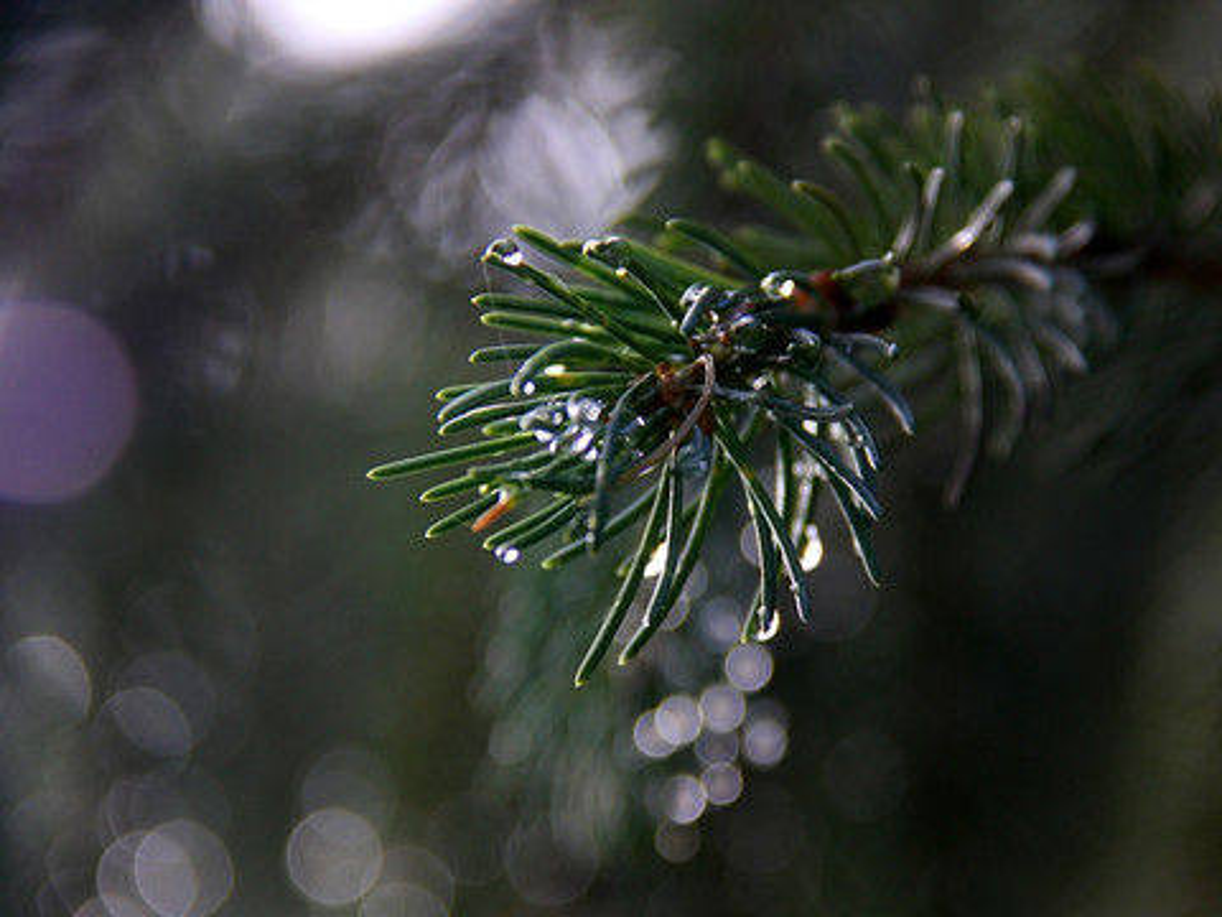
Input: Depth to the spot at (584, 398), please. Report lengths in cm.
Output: 11.3 centimetres.
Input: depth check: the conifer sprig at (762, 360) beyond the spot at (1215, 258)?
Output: Nope.
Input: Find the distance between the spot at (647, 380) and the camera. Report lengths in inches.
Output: 4.4 inches.
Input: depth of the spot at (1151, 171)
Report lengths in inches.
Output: 6.3 inches.
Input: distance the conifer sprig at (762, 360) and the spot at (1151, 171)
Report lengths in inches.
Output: 2.4 inches.
